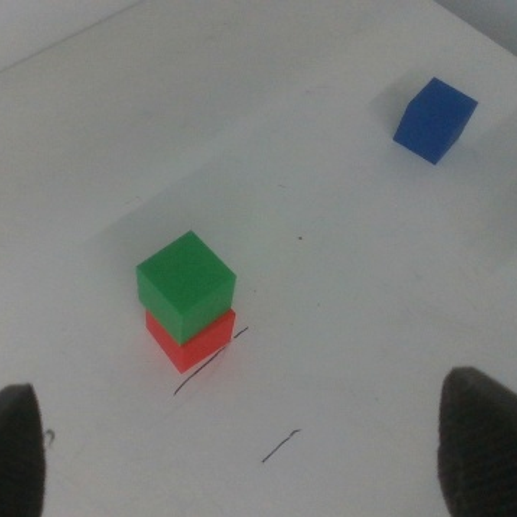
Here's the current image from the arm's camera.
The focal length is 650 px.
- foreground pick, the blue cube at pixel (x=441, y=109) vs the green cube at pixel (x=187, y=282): the green cube
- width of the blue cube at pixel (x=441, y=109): 5.7 centimeters
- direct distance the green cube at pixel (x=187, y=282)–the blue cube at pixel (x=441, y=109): 33.4 centimeters
